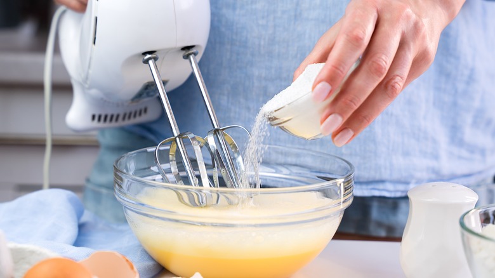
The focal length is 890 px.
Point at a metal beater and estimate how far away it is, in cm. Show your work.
Location: (211, 142)
Endpoints: (155, 54), (215, 203)
Size in the image = √((215 − 155)² + (203 − 54)²) = 161 px
Real size ≈ 14.6 cm
Depth = focal length × real size / size in the image = 890 × 14.6 / 161 = 80.7 cm
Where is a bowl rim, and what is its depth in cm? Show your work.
Location: (241, 190)
Endpoints: (113, 169), (353, 175)
Size in the image = √((353 − 113)² + (175 − 169)²) = 240 px
Real size ≈ 20.1 cm
Depth = focal length × real size / size in the image = 890 × 20.1 / 240 = 74.5 cm
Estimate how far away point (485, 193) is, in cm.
108.0
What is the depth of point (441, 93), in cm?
102.1
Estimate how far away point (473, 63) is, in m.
1.012
